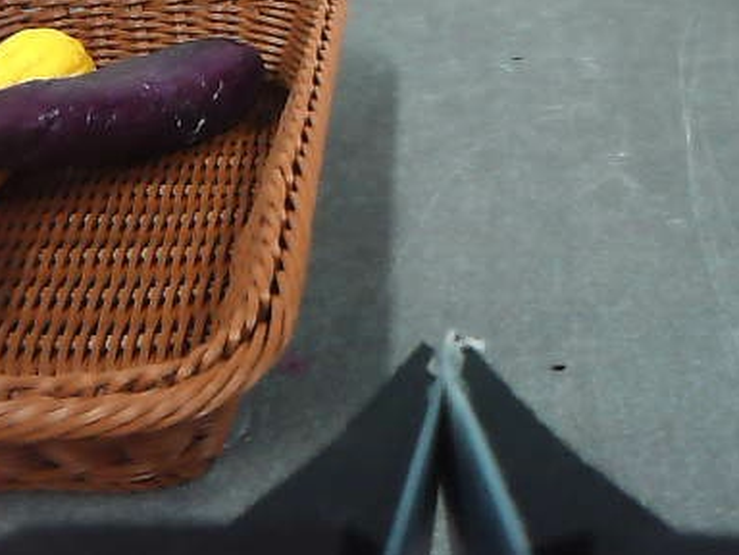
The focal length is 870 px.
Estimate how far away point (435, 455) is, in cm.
10.8
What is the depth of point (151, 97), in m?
0.336
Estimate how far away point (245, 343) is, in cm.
19.6
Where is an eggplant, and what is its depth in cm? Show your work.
Location: (151, 105)
Edges: (49, 80), (68, 164)
Size in pixels = √((68 - 49)² + (164 - 80)²) = 86 px
Actual size ≈ 3.1 cm
Distance from the camera = focal length × actual size / size in pixels = 870 × 3.1 / 86 = 31.4 cm
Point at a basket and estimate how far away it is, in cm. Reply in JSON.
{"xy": [116, 303], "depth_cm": 29.5}
